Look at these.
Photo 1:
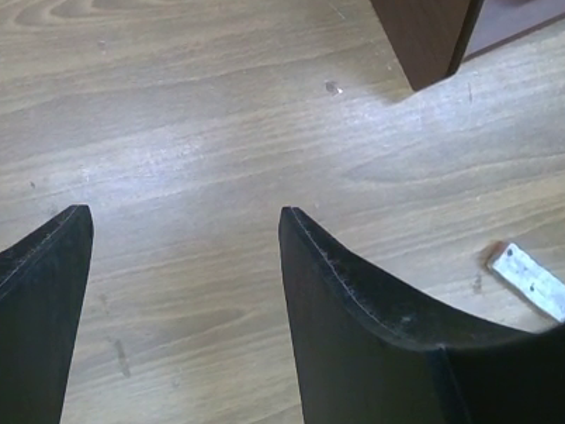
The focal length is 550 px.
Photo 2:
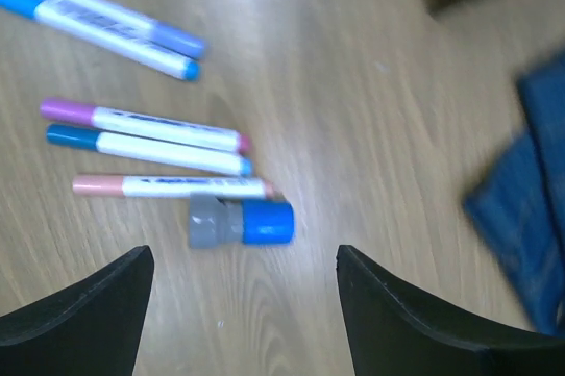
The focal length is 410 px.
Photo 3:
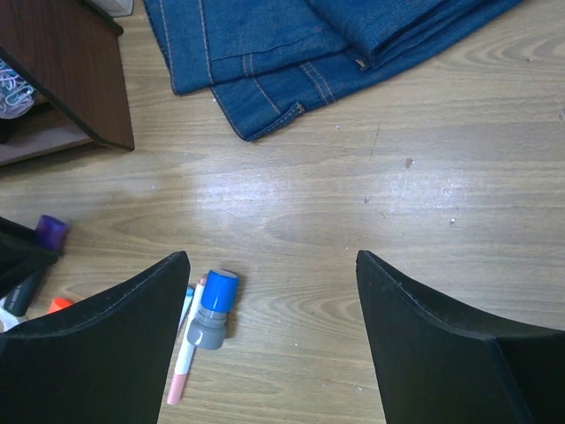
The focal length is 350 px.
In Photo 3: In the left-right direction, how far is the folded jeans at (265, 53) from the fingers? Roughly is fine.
Left: 1 cm
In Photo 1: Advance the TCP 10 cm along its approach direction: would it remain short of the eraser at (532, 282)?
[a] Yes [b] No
b
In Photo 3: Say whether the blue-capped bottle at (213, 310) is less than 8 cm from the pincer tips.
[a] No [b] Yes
a
